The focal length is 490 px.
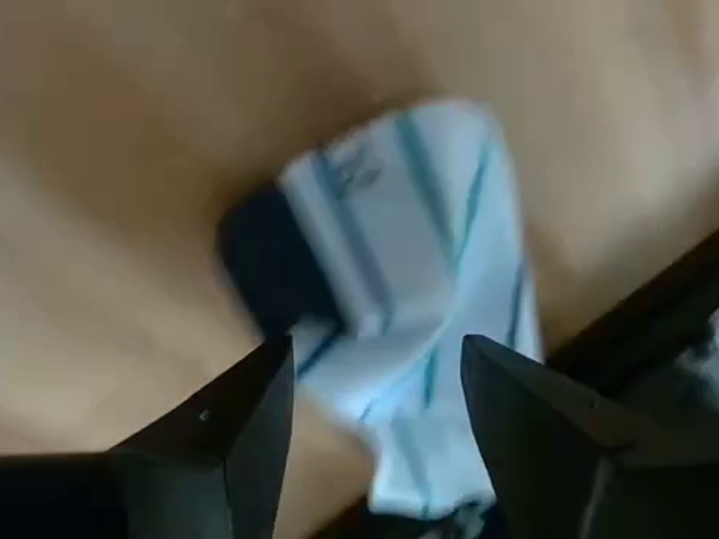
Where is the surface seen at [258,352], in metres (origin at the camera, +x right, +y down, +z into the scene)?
(-0.019, 0.015, 0.091)

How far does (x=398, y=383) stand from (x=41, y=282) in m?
0.10

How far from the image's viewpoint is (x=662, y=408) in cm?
14.3

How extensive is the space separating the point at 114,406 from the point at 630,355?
164 mm

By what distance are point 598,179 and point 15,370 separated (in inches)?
6.85

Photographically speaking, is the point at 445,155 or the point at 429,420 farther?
the point at 429,420

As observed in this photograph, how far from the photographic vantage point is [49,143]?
4.00 inches

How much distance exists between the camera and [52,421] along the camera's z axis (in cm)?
13.6

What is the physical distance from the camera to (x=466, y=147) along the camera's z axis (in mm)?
120

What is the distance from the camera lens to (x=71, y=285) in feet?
0.39

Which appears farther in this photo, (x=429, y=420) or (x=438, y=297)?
(x=429, y=420)

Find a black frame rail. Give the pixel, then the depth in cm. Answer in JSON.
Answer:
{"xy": [697, 285], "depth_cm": 17.3}

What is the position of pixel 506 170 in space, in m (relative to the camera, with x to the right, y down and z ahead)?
(0.038, -0.026, 0.129)

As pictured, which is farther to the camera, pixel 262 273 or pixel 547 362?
pixel 547 362

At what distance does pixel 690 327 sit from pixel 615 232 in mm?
41

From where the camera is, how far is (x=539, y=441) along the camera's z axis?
0.07 meters

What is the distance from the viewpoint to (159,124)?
107mm

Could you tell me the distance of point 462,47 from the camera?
11.9cm
